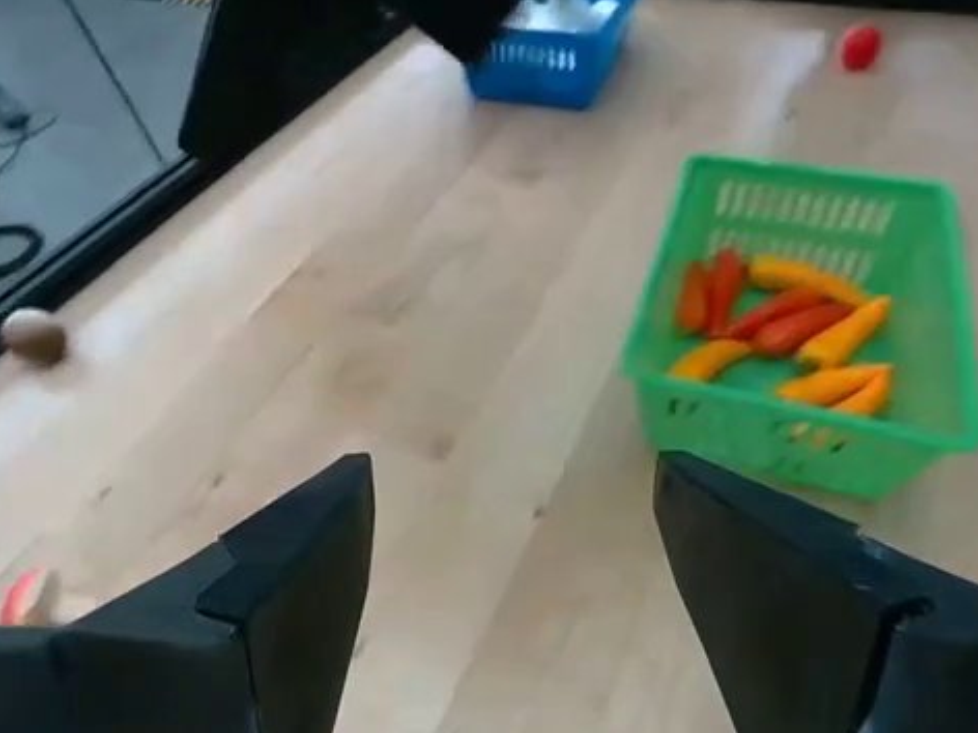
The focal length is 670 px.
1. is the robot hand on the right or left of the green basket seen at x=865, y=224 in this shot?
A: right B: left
B
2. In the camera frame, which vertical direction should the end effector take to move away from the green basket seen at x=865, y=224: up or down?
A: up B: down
B
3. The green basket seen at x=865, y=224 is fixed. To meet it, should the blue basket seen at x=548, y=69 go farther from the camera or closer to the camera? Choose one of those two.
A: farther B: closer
B
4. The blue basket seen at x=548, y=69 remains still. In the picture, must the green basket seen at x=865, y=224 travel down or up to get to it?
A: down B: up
B
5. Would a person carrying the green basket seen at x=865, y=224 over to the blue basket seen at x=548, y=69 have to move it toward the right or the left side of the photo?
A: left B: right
A
